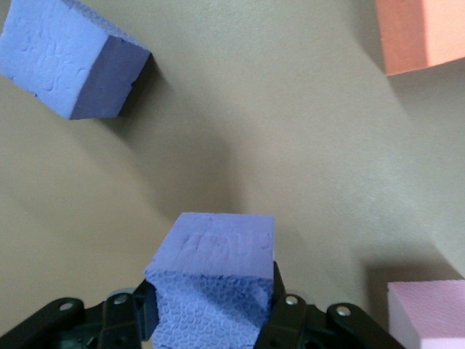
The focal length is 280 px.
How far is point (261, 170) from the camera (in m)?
0.225
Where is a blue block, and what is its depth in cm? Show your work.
Position in the image: (211, 269)
Endpoints: (148, 281), (272, 281)
Size in the image = 272 − 148 = 124 px
Actual size ≈ 5.7 cm
Depth = focal length × actual size / size in the image = 280 × 5.7 / 124 = 12.9 cm
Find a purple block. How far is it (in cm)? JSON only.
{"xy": [426, 310], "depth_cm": 20.2}
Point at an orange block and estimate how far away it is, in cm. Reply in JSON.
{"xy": [422, 30], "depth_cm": 13.8}
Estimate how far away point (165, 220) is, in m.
0.250
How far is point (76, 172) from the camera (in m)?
0.250
